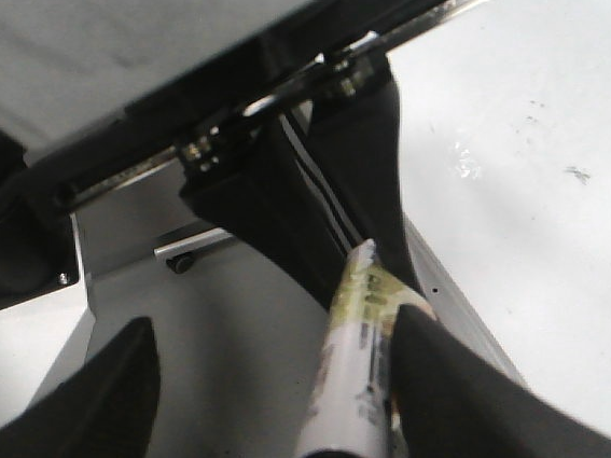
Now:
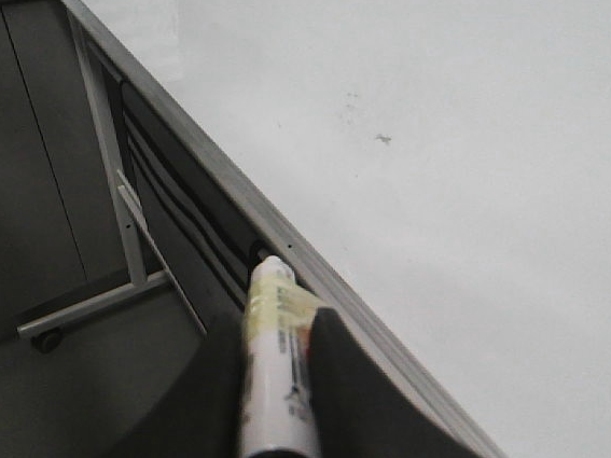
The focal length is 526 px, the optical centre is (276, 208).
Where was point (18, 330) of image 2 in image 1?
[155, 252]
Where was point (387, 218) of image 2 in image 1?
[572, 284]
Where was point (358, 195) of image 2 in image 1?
[533, 244]
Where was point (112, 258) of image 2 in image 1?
hidden
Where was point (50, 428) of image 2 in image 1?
[182, 344]
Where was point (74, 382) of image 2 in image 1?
[204, 304]
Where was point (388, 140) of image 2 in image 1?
[585, 177]
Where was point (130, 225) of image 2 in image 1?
hidden
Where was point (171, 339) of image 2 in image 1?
hidden
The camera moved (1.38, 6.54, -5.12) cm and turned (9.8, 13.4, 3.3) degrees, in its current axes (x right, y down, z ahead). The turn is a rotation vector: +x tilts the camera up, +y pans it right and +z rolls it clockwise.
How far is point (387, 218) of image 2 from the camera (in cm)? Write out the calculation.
In image 1: (572, 284)
Lens distortion: small
With the camera's turn undone = (572, 284) rotated by (-9.8, -13.4, -3.3) degrees = (440, 354)
Shift in y = 354 - 218 = 136 px
Pixels from centre = 354 - 208 = 146 px
Depth = (focal length × move down - pixels from centre × move ahead) / shift = (526 × 6.54 - 146 × (-5.12)) / 136 = (3440.04 - (-747.52)) / 136 = 4187.56 / 136 = 30.8 cm
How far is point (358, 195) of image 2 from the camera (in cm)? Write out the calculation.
In image 1: (533, 244)
Lens distortion: small
With the camera's turn undone = (533, 244) rotated by (-9.8, -13.4, -3.3) degrees = (402, 319)
Shift in y = 319 - 195 = 124 px
Pixels from centre = 319 - 208 = 111 px
Depth = (focal length × move down - pixels from centre × move ahead) / shift = (526 × 6.54 - 111 × (-5.12)) / 124 = (3440.04 - (-568.32)) / 124 = 4008.36 / 124 = 32.3 cm
